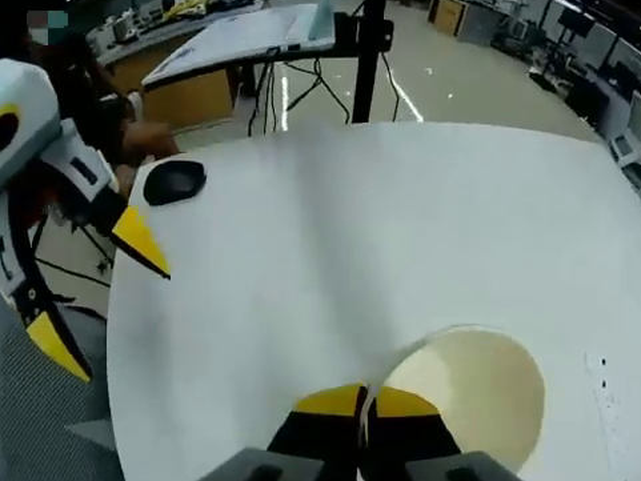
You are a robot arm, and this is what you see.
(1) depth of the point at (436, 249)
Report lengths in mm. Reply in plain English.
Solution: The depth is 308 mm.
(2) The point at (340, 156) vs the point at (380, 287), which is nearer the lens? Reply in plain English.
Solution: The point at (380, 287) is closest.
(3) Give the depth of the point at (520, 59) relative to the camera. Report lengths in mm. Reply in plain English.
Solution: Somewhere near 3146 mm.
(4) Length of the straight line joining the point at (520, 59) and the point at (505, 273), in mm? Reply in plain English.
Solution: About 5309 mm.
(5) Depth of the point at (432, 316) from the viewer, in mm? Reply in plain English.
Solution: Depth: 266 mm.
